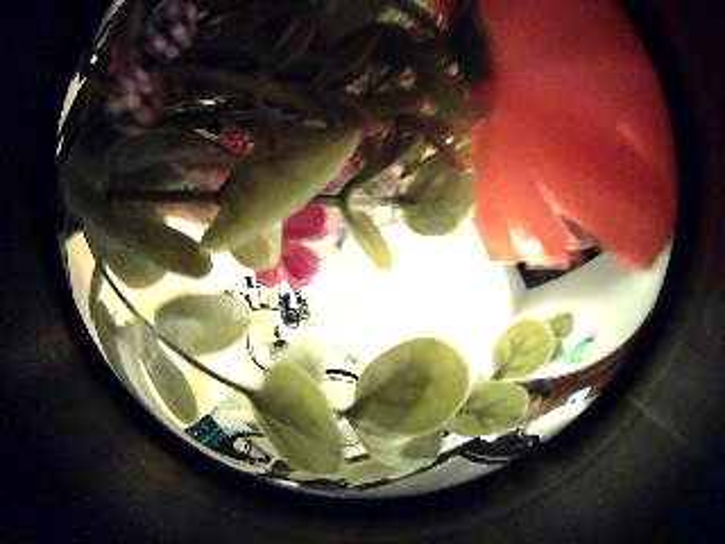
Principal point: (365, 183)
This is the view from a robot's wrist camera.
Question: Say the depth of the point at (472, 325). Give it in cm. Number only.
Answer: 117.2

